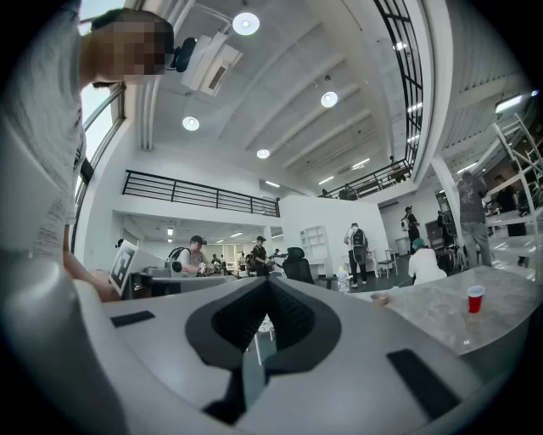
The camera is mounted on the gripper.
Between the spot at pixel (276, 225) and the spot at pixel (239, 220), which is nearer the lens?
The spot at pixel (239, 220).
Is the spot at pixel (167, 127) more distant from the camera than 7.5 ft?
yes
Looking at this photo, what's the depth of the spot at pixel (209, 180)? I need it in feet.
Estimated at 15.4 ft.
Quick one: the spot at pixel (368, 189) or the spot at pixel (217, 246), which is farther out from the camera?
That's the spot at pixel (217, 246).
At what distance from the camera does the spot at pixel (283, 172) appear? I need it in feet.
25.2 ft.
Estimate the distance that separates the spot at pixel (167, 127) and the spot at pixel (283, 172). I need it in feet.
Best guess: 21.1 ft.
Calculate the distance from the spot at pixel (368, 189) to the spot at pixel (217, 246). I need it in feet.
Best guess: 26.5 ft.
